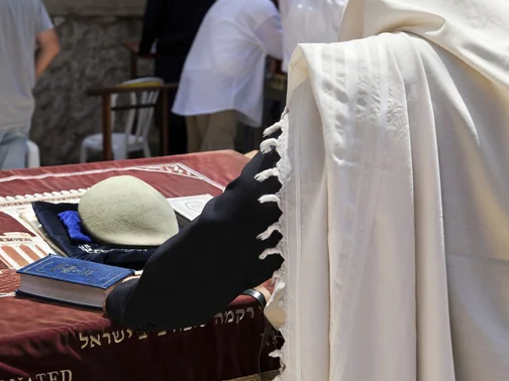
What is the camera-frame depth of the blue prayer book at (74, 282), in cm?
170.5
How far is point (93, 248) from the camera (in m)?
1.934
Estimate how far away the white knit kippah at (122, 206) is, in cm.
197.7
